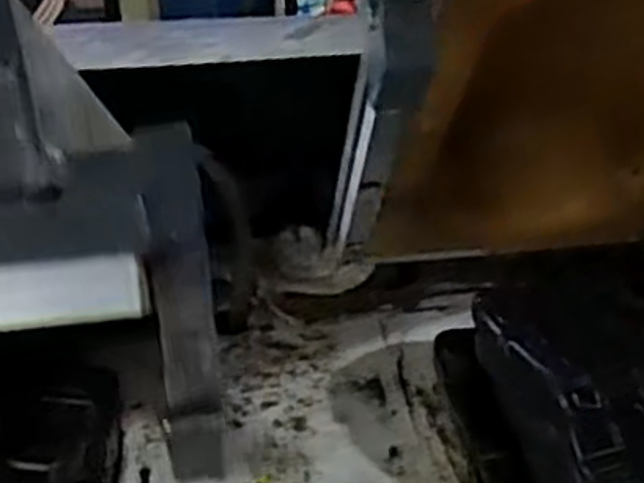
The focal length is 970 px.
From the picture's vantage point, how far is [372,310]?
3.012 ft

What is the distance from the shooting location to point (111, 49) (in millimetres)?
868

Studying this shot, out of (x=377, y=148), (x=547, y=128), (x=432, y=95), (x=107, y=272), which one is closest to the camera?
(x=107, y=272)

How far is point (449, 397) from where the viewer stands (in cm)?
77.0

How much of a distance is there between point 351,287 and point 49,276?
1.971ft

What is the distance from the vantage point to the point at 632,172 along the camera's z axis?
29.07 inches

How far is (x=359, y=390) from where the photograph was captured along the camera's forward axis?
79.5cm

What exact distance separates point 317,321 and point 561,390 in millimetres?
321

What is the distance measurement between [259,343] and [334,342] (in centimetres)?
6.7

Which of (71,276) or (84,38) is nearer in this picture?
(71,276)

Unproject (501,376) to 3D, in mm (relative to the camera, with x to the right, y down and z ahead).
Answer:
(131, 99, 693)

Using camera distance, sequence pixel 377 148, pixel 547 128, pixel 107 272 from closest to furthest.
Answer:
pixel 107 272 < pixel 377 148 < pixel 547 128

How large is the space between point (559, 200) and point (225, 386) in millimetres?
338

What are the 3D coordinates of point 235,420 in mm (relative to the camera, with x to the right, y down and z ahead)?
(-67, 142, 773)

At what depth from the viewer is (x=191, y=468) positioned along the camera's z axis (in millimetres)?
362

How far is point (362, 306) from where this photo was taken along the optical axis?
92.6 centimetres

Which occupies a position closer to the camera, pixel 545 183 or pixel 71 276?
pixel 71 276

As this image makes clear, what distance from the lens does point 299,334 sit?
34.44 inches

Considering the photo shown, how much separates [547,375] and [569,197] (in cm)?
28.3

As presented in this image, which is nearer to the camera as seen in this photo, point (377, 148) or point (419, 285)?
point (377, 148)

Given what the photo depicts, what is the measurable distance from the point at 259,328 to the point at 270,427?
0.149 metres

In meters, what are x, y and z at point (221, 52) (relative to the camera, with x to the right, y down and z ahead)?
(-0.085, -0.163, 0.851)

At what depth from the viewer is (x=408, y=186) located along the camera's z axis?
675 mm
